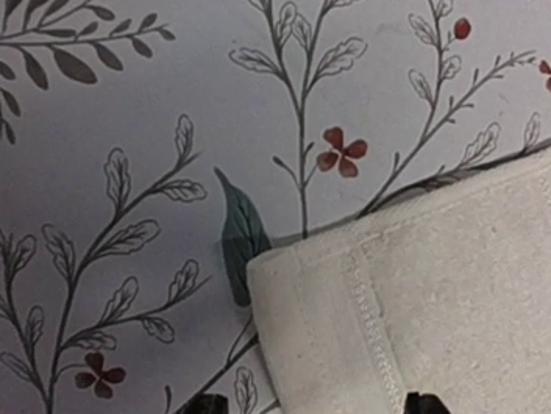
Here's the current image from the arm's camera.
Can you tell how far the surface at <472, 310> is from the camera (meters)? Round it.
Estimated at 0.15 m.
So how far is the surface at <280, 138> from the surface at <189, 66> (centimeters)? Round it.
Approximately 3 cm.
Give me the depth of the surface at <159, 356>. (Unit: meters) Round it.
Approximately 0.13 m.
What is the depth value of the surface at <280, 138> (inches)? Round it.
Depth: 5 in.
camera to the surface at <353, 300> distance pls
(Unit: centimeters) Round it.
14 cm, roughly.
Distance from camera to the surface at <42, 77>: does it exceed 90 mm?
Yes.
